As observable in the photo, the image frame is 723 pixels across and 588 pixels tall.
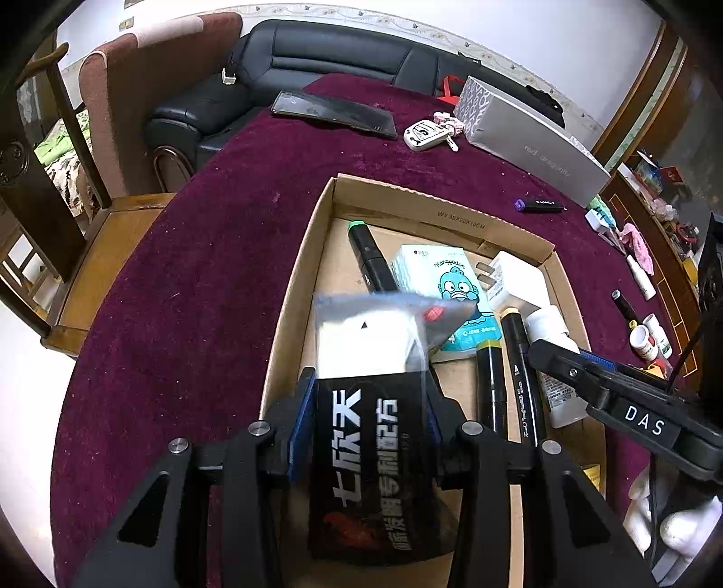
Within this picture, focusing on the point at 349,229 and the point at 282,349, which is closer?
the point at 282,349

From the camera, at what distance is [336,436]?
0.302ft

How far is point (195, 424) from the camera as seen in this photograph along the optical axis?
4.12 inches

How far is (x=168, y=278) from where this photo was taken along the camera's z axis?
5.33 inches

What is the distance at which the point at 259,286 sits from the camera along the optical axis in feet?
0.496

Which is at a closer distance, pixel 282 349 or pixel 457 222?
pixel 282 349

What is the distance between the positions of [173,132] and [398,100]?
89.6 cm

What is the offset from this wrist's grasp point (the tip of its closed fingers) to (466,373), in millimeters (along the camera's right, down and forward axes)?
(62, 6, 24)

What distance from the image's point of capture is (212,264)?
0.149 meters

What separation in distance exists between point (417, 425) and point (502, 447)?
1.22 inches

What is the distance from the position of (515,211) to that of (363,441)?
0.314 m

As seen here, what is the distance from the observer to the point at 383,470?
82mm

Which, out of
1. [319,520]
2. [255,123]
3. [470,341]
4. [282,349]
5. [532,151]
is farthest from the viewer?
[532,151]

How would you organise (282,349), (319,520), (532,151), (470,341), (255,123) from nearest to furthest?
(319,520) < (282,349) < (470,341) < (255,123) < (532,151)

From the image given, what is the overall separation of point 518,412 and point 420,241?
142 mm

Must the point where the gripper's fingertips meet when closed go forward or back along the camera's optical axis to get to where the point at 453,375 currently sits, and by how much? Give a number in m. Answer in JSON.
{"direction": "forward", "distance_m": 0.021}

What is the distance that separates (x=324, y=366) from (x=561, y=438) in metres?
0.177

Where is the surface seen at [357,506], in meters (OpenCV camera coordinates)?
(-0.002, 0.070, 0.078)

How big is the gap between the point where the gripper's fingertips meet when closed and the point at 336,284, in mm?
62

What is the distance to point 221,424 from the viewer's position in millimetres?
109

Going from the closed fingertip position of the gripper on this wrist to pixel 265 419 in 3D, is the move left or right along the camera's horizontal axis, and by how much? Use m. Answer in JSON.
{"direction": "left", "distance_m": 0.032}

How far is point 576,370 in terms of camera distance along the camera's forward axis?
11.1cm

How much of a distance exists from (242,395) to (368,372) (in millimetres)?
65

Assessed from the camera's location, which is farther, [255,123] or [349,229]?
[255,123]

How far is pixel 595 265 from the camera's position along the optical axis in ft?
0.970

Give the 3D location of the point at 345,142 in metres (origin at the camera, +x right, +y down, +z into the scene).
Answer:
(-0.018, -0.176, 0.264)

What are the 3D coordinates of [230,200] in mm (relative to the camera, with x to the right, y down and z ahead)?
(-98, -78, 178)
